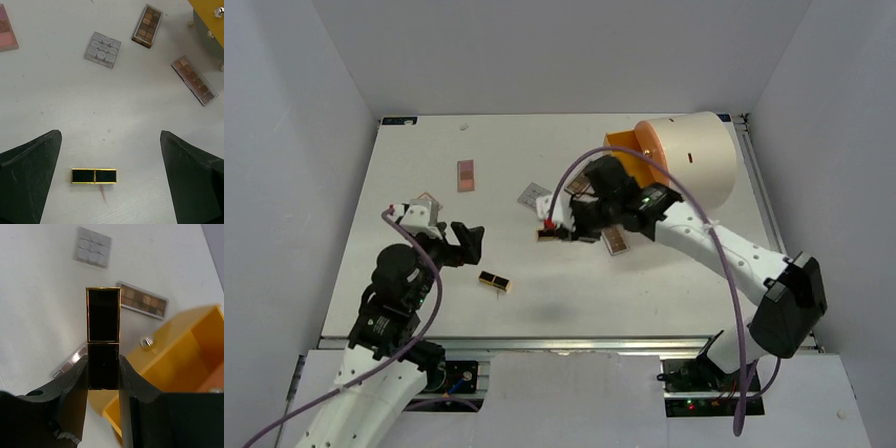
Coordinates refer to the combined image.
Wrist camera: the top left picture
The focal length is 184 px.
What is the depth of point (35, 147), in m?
0.106
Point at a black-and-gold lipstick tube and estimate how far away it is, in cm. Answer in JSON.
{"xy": [94, 176], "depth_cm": 29.8}
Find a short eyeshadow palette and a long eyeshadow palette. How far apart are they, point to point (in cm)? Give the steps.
Short eyeshadow palette: at (147, 25), depth ≈ 46.1 cm
Long eyeshadow palette: at (194, 80), depth ≈ 44.3 cm
Gap in the image plane ≈ 18.0 cm
Depth gap = 46.1 − 44.3 = 1.8 cm
Total distance = √(gap in the image plane² + depth gap²) = √(18.0² + 1.8²) = 18.1 cm
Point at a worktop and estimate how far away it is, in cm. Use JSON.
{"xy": [125, 103], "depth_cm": 37.9}
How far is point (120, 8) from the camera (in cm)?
46.4
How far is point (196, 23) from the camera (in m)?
0.494
